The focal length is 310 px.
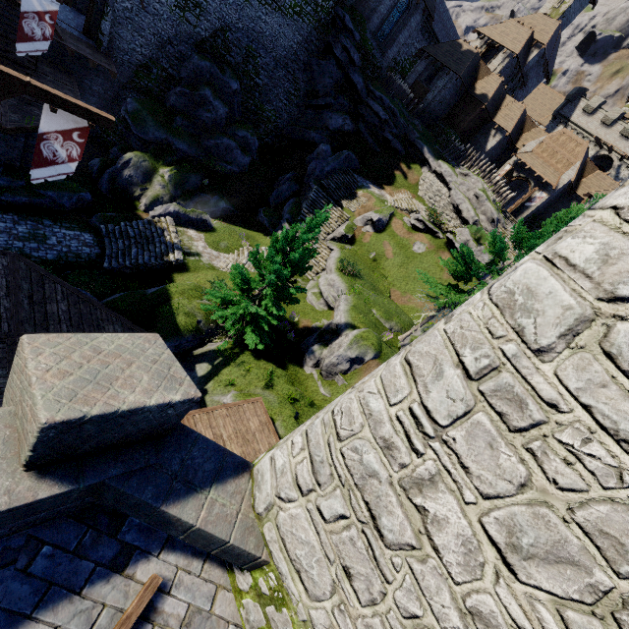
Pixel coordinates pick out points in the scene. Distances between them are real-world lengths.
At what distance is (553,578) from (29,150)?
25568 millimetres

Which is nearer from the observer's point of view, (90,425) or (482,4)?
(90,425)

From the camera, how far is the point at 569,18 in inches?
1555

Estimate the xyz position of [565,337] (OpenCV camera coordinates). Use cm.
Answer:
(164, 15, 206)

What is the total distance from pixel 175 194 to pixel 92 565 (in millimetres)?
25599

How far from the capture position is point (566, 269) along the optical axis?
7.05ft

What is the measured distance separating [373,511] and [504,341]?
1919mm

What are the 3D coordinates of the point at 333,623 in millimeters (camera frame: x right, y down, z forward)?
(191, 3079, 3133)

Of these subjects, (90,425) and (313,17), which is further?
(313,17)

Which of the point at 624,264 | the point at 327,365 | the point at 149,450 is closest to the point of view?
the point at 624,264

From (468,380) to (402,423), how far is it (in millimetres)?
689

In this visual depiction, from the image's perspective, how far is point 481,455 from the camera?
92.4 inches

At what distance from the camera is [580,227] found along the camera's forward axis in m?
2.22

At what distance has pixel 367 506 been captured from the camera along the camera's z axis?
295cm

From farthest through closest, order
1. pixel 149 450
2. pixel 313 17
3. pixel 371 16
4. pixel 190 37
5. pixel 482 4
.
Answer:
pixel 482 4
pixel 371 16
pixel 313 17
pixel 190 37
pixel 149 450

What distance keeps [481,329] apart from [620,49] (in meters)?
118

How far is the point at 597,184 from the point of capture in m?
34.0

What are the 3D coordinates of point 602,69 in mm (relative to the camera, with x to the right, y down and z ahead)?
(66897, -56868, 72938)

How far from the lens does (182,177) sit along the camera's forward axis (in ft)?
81.1

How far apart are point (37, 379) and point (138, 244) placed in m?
19.1

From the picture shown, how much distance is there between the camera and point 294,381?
50.1 ft

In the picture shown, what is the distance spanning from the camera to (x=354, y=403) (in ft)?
10.7

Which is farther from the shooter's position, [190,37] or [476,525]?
[190,37]
